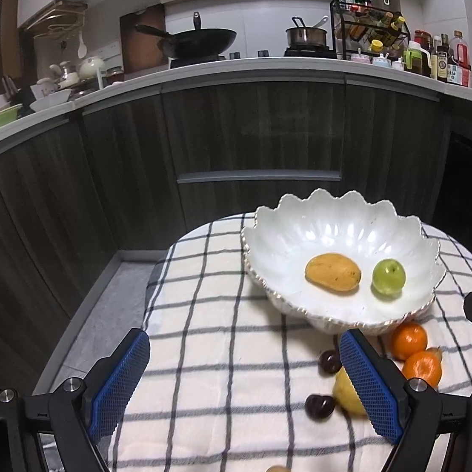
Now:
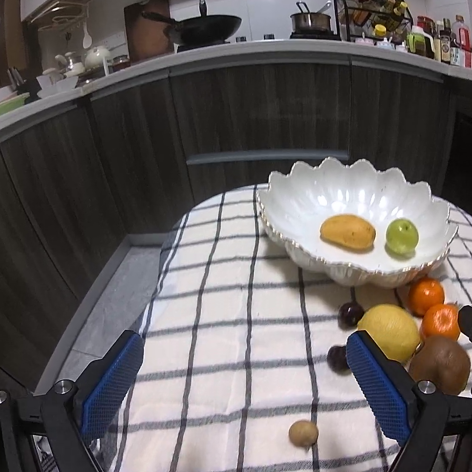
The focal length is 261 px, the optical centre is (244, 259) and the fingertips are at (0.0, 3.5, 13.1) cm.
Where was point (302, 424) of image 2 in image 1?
[277, 470]
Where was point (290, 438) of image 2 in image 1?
out of view
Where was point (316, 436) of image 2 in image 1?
out of view
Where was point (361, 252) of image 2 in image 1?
[346, 294]
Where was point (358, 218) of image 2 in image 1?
[344, 259]
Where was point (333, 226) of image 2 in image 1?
[317, 269]
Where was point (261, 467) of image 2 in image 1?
out of view
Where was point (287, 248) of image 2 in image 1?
[269, 296]
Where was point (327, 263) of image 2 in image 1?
[308, 315]
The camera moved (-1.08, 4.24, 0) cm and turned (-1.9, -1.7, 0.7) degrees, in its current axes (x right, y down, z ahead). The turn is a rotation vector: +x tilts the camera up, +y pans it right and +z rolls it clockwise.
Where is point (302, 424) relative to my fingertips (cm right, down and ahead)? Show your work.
Same point in image 1: (277, 470)
Lens distortion: too large to triangulate
Depth by eye ≈ 16.8 cm
Right of the camera ≈ 4.5 cm
Down from the camera ≈ 12.6 cm
From the fingertips = (right, down, depth) − fingertips = (4.5, 12.6, 16.8) − (0.0, 3.5, 13.1) = (4.5, 9.1, 3.7) cm
Between the fingers? no
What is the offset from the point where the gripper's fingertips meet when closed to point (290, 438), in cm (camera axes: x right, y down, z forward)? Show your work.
Same point in image 1: out of view, so can't triangulate
Depth by eye ≈ 16.7 cm
Right of the camera ≈ 3.5 cm
Down from the camera ≈ 14.0 cm
From the fingertips = (right, down, depth) − fingertips = (3.5, 14.0, 16.7) − (0.0, 3.5, 13.1) = (3.5, 10.5, 3.6) cm
Between the fingers? no
